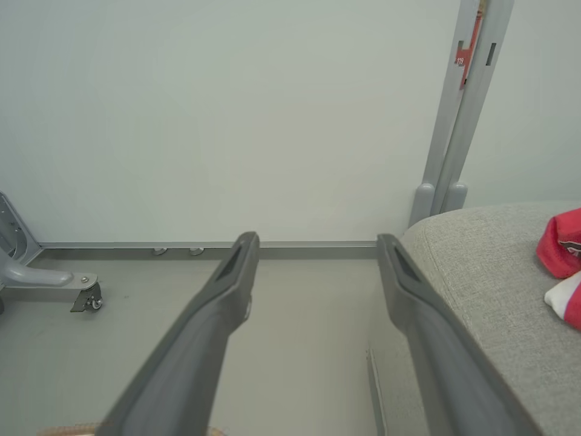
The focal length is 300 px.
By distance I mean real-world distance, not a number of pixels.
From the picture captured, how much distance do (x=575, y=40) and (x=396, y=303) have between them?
2.135ft

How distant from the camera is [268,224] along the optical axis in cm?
70.1

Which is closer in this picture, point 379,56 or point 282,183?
point 379,56

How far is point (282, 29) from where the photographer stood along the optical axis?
18.56 inches

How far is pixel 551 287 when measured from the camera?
23.4cm

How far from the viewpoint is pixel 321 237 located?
71.8 cm

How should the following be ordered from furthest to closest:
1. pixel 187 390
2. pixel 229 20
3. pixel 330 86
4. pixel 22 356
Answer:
pixel 22 356 > pixel 330 86 > pixel 229 20 > pixel 187 390

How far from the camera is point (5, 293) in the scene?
743mm

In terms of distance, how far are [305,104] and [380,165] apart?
19.5 centimetres

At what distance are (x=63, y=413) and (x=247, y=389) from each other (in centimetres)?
31.7

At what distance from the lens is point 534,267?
0.25m

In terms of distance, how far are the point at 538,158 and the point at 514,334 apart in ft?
1.72

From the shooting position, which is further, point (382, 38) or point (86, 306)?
point (86, 306)

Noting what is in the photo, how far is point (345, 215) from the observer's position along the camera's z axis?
674 mm

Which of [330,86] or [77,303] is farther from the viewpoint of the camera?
[77,303]

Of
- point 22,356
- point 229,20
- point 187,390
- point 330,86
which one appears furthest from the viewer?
point 22,356

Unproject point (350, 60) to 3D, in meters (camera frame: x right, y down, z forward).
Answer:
(0.101, -0.265, 0.492)

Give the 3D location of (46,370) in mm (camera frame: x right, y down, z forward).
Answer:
(-470, 294, 579)

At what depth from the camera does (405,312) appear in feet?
0.26

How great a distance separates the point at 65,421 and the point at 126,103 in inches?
22.11

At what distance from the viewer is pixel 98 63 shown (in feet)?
1.69

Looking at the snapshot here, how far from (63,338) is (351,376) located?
0.60 metres

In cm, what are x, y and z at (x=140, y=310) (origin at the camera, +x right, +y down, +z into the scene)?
(-33.5, 20.9, 68.2)
